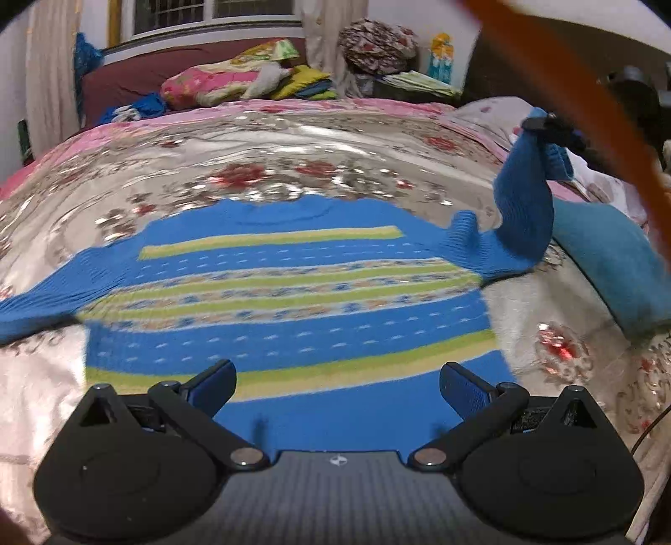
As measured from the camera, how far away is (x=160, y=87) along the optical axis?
1.434 m

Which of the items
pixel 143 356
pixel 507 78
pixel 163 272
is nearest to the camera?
pixel 143 356

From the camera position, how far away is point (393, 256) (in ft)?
1.001

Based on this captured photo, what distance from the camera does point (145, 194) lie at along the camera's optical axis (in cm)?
40.4

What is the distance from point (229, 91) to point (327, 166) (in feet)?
4.119

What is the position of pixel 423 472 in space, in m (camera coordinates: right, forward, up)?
(0.018, 0.056, -0.038)

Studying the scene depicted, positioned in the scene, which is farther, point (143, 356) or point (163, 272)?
point (163, 272)

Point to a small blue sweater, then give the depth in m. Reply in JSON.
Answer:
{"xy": [289, 289], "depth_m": 0.258}

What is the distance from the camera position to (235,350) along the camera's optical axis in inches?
8.35

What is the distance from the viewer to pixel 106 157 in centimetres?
52.9

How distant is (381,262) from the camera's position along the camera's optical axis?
0.975ft

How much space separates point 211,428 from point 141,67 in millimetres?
2332

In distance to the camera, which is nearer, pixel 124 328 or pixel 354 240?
pixel 124 328

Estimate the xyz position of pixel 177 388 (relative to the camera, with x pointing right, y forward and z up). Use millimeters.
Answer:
(-55, 94, -33)

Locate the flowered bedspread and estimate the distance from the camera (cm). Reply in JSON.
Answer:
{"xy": [273, 164], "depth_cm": 50.4}

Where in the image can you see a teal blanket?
(607,255)

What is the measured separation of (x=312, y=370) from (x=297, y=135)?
0.570 meters

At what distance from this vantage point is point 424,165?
587 millimetres

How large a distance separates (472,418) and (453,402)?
2.07 inches

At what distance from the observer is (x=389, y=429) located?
184 mm
